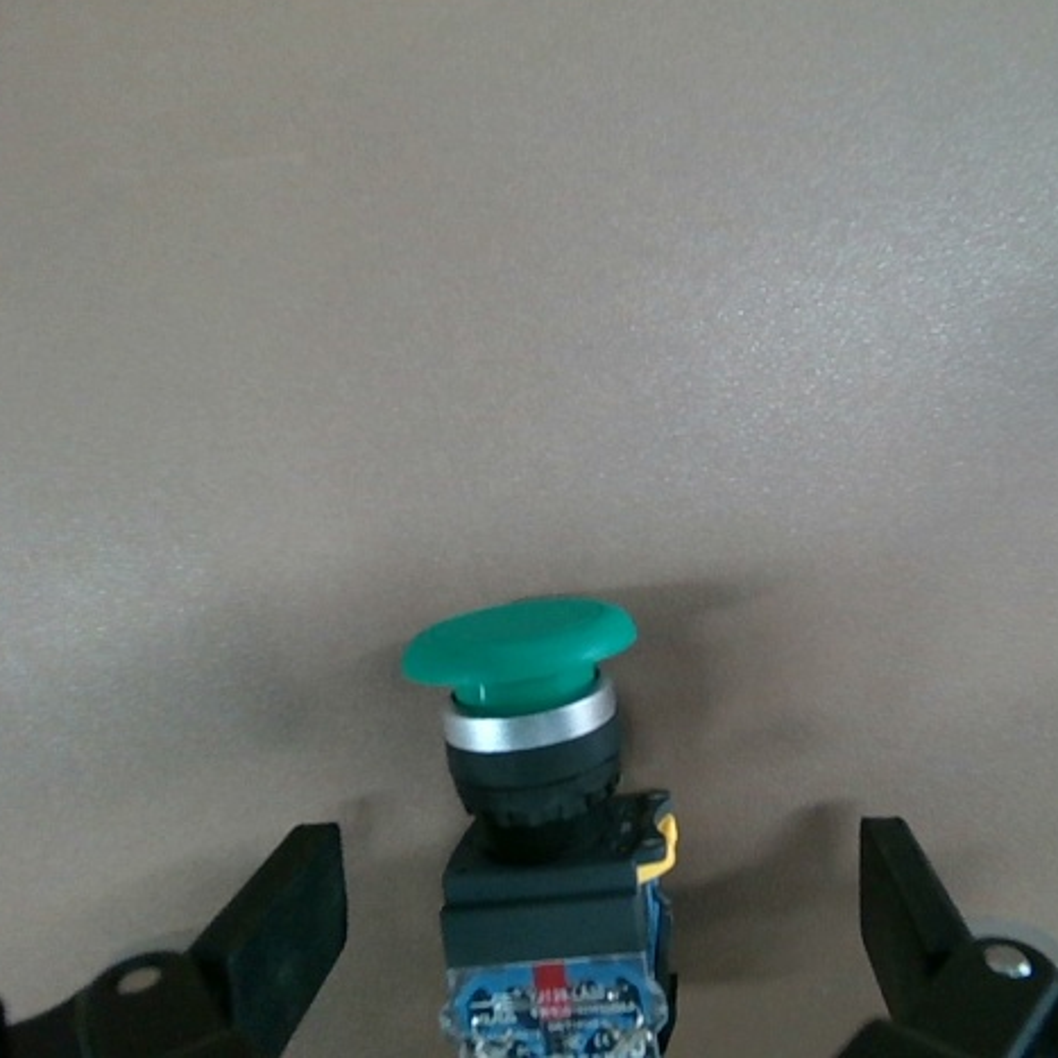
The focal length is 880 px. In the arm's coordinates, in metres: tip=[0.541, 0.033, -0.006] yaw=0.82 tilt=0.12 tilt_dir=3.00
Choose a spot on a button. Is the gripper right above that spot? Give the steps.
Button: at (524, 719)
Spot straight below the gripper: (602, 837)
Error right in the picture ≈ -0.008 m
Error up in the picture ≈ 0.029 m
Picture right, in the arm's axes = (cos(yaw), sin(yaw)) = (cos(0.82), sin(0.82)) = (0.682, 0.731)
Picture up, in the arm's axes = (-sin(yaw), cos(yaw)) = (-0.731, 0.682)
Move = error right * picture right + error up * picture up = -0.008 * (0.682, 0.731) + 0.029 * (-0.731, 0.682) = (-0.027, 0.014) m
Target = tip + move = (0.541, 0.033) + (-0.027, 0.014) = (0.514, 0.047) m
Length of the move = sqrt((-0.027)^2 + 0.014^2) = 0.030 m
Lined up (within 0.02 m)? 0.030 >= 0.02, so no
